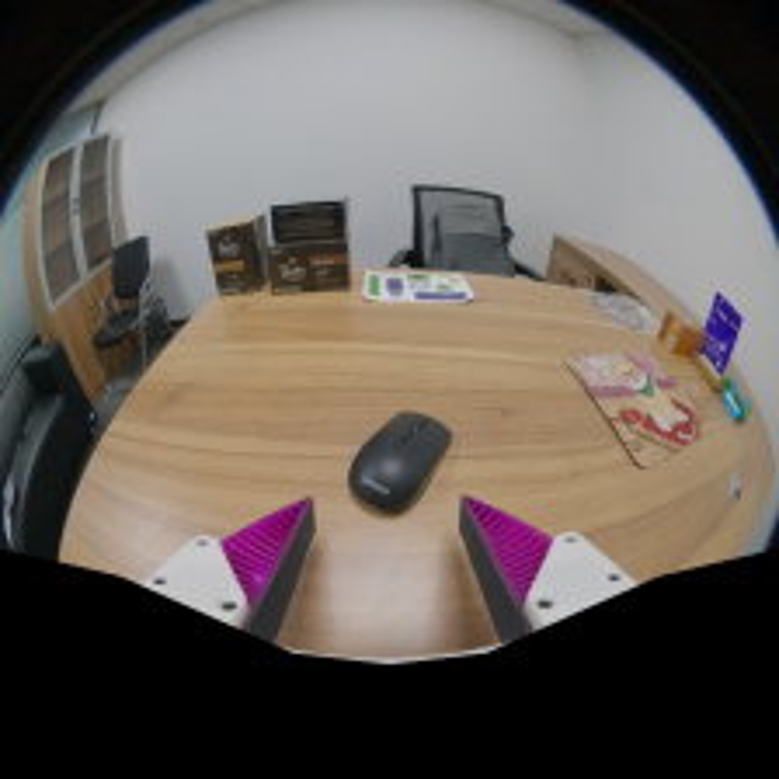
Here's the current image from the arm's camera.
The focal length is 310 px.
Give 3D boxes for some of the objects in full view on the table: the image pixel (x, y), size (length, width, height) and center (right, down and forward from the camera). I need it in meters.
- black computer mouse: [408, 446], [0.095, 0.053, 0.029], [0.010, 0.059, 0.250] m

